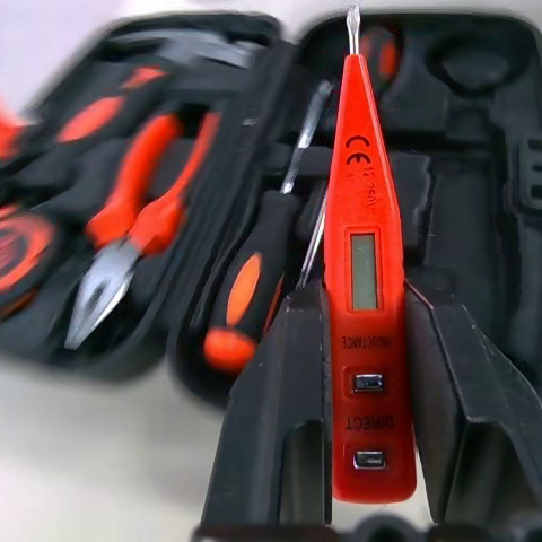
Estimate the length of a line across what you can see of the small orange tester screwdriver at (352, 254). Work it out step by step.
Real size: about 1.6 cm
Edges: (324, 256), (402, 252)
Size in the image = sqrt((402 - 324)^2 + (256 - 252)^2) = 78 px
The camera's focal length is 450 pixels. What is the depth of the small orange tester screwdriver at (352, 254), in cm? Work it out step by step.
Depth = focal length * real size / size in the image = 450 * 1.6 / 78 = 9.2 cm
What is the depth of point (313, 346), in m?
0.071
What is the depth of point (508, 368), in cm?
6.6
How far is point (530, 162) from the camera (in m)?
0.190
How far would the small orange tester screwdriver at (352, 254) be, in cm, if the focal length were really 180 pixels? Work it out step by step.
Depth = focal length * real size / size in the image = 180 * 1.6 / 78 = 3.7 cm
